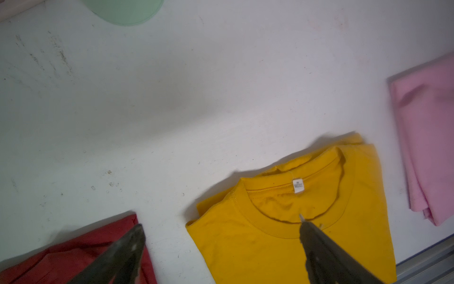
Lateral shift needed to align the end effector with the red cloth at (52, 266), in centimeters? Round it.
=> Compared with the fingertips, the red cloth at (52, 266) sits off to the side by 20 cm to the left.
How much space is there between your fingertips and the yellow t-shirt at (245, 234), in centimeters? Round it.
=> The yellow t-shirt at (245, 234) sits 14 cm from the gripper's fingertips.
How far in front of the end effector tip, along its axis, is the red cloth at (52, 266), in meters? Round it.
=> For the fingertips to be even with the red cloth at (52, 266), the arm must advance 0.04 m.
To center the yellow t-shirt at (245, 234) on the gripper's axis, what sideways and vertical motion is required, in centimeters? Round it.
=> Aligning the claw with the yellow t-shirt at (245, 234) in gripper coordinates takes 3 cm to the right and 12 cm down.
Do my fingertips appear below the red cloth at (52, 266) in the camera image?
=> No.
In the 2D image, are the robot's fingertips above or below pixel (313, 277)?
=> In the 2D image, the robot's fingertips are above pixel (313, 277).
